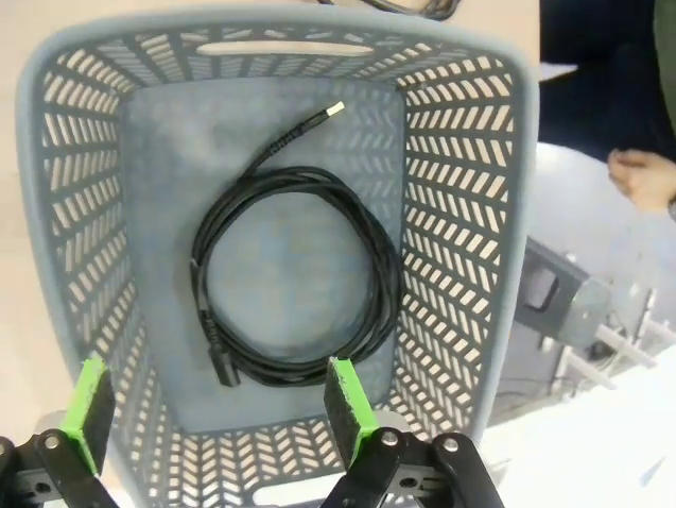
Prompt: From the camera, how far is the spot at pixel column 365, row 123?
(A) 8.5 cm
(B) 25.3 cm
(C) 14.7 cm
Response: B

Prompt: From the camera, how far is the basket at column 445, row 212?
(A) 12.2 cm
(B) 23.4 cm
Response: B

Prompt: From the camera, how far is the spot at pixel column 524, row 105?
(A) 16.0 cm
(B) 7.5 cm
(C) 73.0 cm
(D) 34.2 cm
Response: A

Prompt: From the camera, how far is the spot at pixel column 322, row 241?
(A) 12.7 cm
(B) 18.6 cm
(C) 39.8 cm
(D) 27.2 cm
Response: D

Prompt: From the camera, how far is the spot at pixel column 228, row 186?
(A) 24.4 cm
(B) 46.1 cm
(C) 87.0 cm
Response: A

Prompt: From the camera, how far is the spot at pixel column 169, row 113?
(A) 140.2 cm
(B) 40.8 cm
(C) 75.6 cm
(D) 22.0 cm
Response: D

